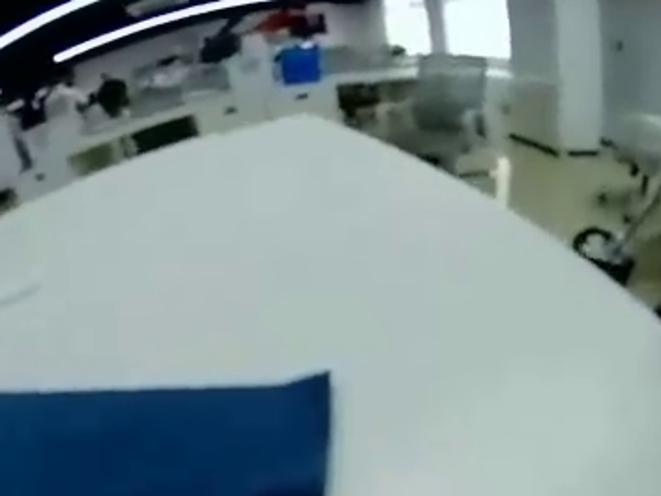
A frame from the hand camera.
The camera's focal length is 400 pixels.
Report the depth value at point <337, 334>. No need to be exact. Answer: 201mm from the camera.
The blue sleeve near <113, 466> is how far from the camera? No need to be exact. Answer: Maybe 132mm.
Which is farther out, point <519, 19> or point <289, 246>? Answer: Farther: point <519, 19>
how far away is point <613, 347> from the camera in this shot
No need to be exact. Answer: Approximately 165mm.
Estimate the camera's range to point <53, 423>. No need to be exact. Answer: About 156mm.
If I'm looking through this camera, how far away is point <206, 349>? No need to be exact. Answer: I'd estimate 202mm.
